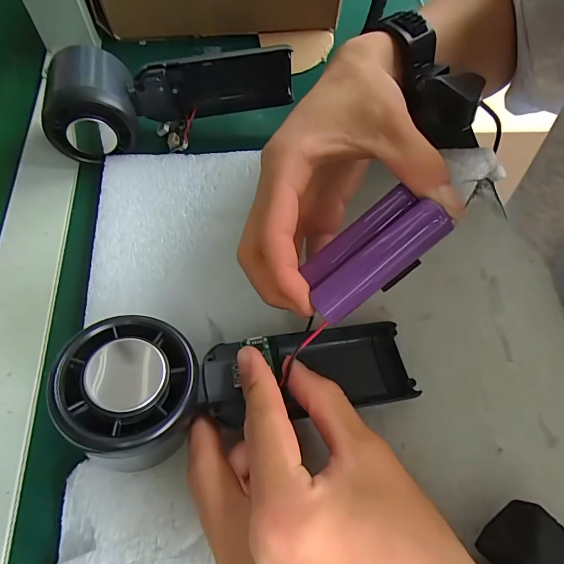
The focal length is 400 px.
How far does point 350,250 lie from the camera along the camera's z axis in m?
0.18

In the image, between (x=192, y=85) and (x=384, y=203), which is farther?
(x=192, y=85)

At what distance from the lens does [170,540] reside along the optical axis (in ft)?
0.59

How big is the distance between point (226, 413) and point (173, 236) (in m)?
0.12

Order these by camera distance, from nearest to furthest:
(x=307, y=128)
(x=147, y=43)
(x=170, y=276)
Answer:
(x=307, y=128), (x=170, y=276), (x=147, y=43)

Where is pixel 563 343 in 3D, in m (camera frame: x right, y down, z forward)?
(0.163, 0.036, 0.230)

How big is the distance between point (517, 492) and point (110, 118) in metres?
0.31

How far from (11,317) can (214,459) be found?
0.15 m

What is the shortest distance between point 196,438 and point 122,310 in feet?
0.30

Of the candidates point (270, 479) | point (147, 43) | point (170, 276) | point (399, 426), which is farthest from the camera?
point (147, 43)

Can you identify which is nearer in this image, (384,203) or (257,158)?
(384,203)

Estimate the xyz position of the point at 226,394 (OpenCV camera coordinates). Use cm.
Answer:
(-2.5, 5.2, 18.3)

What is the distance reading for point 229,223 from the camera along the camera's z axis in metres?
0.25

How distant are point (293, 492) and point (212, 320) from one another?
118 millimetres

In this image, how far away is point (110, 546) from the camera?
0.580 ft

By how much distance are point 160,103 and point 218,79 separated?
4.3 centimetres

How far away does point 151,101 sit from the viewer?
26.8cm

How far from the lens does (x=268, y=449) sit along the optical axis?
0.459ft

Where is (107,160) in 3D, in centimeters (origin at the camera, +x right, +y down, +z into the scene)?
(-11.9, -8.3, 27.0)

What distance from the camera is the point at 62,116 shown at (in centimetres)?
24.3

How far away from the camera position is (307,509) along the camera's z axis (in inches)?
4.82

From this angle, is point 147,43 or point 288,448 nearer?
point 288,448

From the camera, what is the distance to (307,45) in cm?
34.6
